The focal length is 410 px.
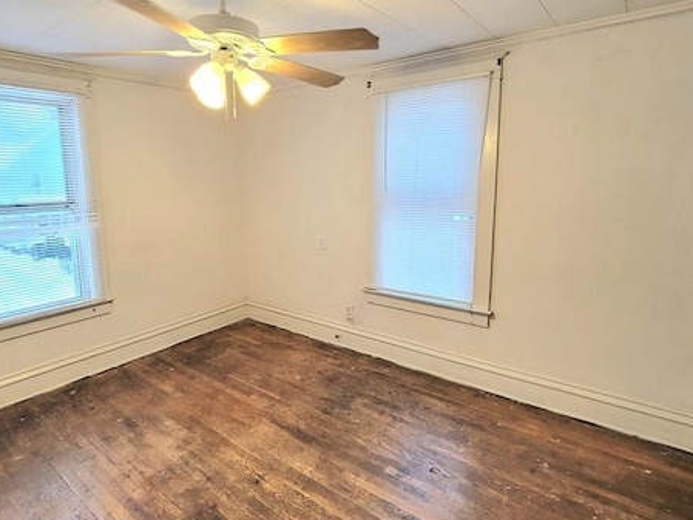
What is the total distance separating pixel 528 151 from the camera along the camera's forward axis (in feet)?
8.81

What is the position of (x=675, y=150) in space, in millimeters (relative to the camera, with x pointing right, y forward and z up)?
(1718, 2292, 590)

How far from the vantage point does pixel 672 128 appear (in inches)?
89.7

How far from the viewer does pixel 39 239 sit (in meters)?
2.83

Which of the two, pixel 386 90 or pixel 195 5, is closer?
pixel 195 5

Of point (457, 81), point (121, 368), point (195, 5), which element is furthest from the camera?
point (121, 368)

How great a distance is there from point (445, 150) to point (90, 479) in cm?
294

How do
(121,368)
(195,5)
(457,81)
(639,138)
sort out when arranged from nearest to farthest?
(195,5), (639,138), (457,81), (121,368)

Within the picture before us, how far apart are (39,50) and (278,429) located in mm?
2890

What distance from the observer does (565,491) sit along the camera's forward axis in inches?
86.0

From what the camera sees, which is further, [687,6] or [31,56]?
[31,56]

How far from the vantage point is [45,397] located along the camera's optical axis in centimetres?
287

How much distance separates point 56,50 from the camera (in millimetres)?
2466

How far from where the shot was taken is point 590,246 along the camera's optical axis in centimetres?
259

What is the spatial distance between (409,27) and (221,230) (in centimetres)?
262

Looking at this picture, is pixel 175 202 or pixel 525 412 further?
pixel 175 202

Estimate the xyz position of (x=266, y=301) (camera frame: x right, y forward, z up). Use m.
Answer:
(-0.86, 4.30, -0.42)

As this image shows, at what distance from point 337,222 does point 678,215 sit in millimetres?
2269

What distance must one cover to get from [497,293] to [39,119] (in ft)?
11.3

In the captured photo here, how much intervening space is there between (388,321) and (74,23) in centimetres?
293

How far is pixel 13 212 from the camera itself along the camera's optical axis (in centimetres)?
266

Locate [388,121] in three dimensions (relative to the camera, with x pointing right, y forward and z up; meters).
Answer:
(0.31, 3.18, 1.09)

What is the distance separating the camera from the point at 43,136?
275 centimetres
